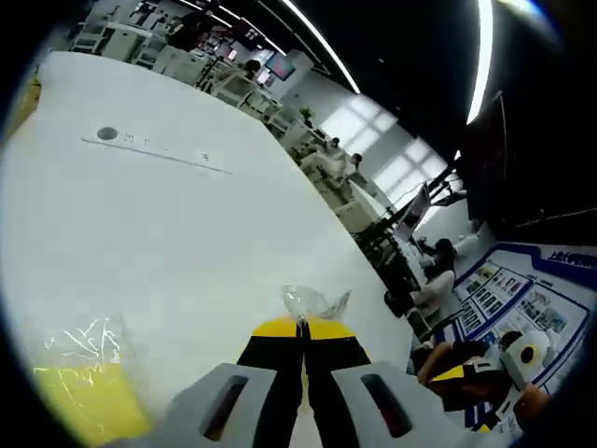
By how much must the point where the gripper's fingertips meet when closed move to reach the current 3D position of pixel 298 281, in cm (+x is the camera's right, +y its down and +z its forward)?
(-0.5, 4.1, 18.4)

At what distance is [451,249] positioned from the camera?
1.324 m

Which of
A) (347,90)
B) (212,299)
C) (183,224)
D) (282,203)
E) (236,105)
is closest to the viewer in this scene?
(212,299)

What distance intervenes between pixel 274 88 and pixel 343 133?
2818 mm

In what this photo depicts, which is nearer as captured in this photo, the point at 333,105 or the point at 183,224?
the point at 183,224

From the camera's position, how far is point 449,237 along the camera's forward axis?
352.9 centimetres

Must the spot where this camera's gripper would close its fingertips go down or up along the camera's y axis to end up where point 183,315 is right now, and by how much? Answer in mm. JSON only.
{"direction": "down", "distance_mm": 34}

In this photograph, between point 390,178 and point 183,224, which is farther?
point 390,178

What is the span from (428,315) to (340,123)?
16.674 feet

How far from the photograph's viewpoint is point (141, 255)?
0.484ft

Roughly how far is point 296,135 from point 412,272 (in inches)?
153.47

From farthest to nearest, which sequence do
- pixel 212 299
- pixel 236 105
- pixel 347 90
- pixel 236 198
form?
1. pixel 347 90
2. pixel 236 105
3. pixel 236 198
4. pixel 212 299

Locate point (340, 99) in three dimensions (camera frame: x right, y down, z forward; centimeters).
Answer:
(112.8, -366.2, 490.8)

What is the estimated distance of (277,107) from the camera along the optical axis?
3250 millimetres

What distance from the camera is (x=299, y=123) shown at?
144.96 inches

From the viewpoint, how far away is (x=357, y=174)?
14.713ft

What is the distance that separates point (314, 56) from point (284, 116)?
11.193 feet

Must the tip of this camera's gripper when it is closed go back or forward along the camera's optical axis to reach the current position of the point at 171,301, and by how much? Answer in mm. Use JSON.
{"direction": "forward", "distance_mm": 21}

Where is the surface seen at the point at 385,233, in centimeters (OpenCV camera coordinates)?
(31.5, 3.7, 70.3)

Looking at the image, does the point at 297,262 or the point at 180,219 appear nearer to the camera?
the point at 180,219

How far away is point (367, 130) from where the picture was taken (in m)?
4.585

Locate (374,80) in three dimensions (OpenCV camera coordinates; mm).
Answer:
(1743, -3468, 3627)

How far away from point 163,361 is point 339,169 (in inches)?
153.73

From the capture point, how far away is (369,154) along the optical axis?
4547mm

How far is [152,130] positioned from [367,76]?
16.970 feet

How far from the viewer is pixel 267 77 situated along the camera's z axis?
281.5 centimetres

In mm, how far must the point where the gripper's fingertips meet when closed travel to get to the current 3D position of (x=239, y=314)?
108
